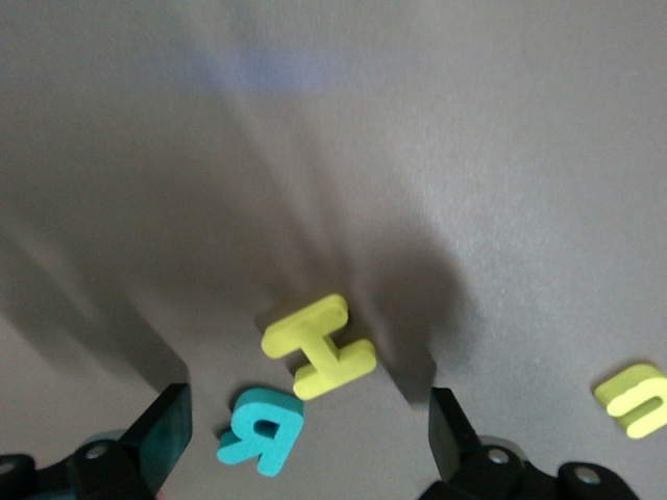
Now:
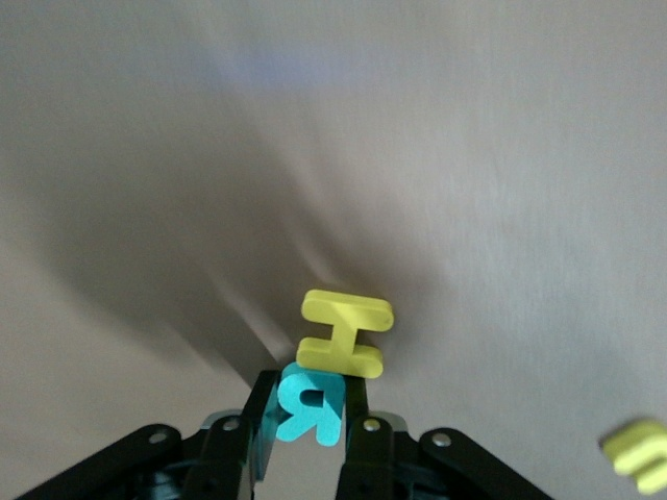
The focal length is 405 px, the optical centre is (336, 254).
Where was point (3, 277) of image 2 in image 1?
out of view
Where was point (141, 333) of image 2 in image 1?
[87, 234]
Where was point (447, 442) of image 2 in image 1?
on the gripper
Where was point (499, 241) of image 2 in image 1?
[519, 146]
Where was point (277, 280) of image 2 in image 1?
[262, 175]
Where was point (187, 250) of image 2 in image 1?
[155, 127]
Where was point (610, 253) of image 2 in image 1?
[633, 171]
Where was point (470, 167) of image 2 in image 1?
[498, 51]
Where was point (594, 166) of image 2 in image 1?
[632, 63]
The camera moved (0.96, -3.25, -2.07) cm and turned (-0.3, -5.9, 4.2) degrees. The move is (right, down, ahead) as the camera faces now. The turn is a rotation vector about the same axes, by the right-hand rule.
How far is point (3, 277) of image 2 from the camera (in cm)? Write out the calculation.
Match in image 1: out of view, so can't triangulate
Depth ~ 15.1 cm
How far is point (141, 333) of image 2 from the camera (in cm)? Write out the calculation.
Match in image 1: (87, 234)
Lens distortion: small
Corrected for the turn = (87, 234) rotated by (0.3, 5.9, -4.2) degrees = (140, 249)
Disparity in y = 249 - 333 = -84 px
Pixels from centre = 249 - 254 = -5 px
Depth = (focal length * move down - pixels from centre * move ahead) / disparity = (405 * (-3.25) - (-5) * (-2.07)) / (-84) = (-1316.25 - 10.35) / (-84) = -1326.6 / (-84) = 15.8 cm
